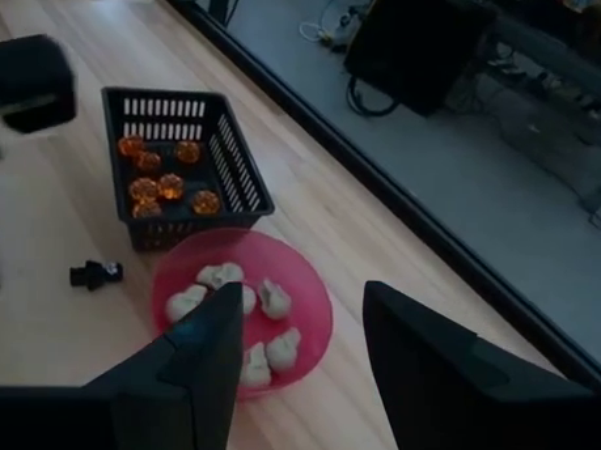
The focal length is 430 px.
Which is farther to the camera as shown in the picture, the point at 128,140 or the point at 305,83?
the point at 305,83

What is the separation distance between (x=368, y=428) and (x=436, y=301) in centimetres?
14.0

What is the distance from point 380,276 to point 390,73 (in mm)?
2175

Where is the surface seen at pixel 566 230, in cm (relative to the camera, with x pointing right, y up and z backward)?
(122.7, -2.7, -208.8)

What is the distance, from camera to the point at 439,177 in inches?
80.43

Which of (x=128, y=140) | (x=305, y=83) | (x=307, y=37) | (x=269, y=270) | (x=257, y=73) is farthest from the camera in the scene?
(x=307, y=37)

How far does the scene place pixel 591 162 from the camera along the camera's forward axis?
267.3 cm

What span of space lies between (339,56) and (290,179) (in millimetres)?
2369

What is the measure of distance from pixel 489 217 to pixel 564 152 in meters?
1.096

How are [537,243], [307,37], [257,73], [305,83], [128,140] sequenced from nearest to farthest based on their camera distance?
[128,140], [257,73], [537,243], [305,83], [307,37]

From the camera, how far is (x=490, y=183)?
2143 mm

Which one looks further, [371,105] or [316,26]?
[316,26]

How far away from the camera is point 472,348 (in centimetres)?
7.2

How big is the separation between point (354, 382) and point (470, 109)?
2668mm

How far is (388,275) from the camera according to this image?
0.388 meters

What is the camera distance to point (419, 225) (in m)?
0.433

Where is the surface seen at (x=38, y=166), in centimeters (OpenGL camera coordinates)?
(-22.0, 4.9, -33.7)

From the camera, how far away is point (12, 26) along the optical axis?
1.484 ft

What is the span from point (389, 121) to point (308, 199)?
195.2 cm

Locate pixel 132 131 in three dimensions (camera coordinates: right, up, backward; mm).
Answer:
(-157, 88, -384)

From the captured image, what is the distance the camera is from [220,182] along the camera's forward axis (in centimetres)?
39.2

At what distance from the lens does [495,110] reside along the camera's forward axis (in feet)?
9.031

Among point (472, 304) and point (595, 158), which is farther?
point (595, 158)
